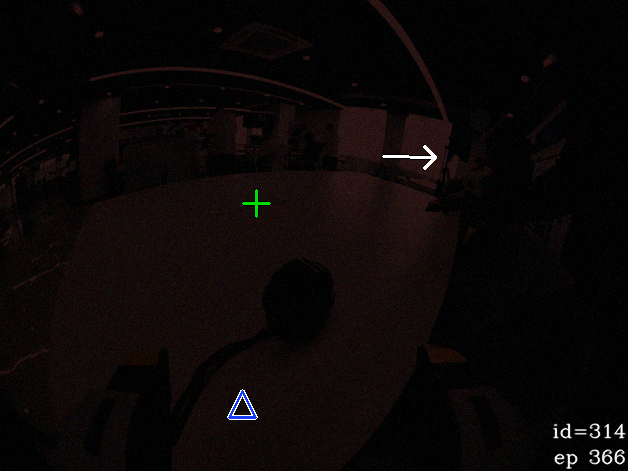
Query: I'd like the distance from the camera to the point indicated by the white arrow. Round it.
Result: 189 inches
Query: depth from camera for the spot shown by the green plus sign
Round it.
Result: 26 inches
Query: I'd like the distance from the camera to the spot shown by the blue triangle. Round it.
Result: 6 inches
